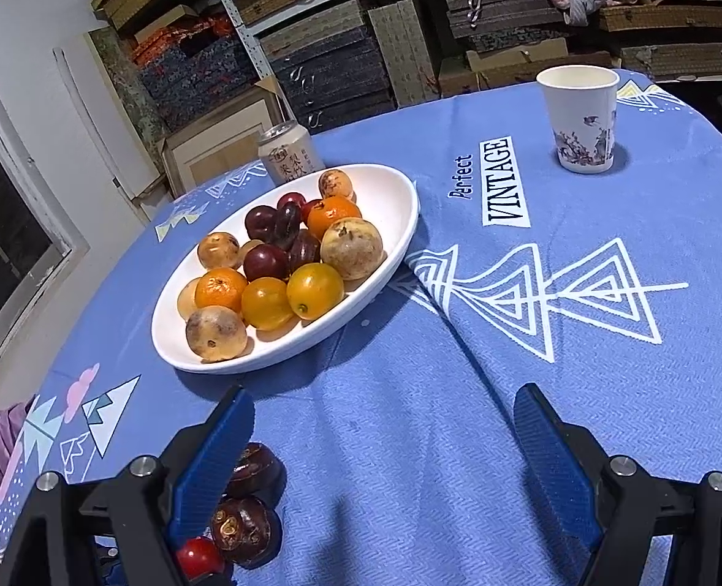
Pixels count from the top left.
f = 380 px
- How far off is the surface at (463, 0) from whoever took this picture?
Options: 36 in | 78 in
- 36 in
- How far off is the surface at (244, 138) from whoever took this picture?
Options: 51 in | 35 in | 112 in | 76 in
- 51 in
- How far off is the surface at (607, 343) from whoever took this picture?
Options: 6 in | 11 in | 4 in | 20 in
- 6 in
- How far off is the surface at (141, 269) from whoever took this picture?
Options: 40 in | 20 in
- 20 in
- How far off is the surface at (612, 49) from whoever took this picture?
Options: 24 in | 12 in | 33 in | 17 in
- 33 in
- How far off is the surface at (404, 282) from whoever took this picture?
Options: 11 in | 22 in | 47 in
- 11 in
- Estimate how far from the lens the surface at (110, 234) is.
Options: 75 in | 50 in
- 50 in
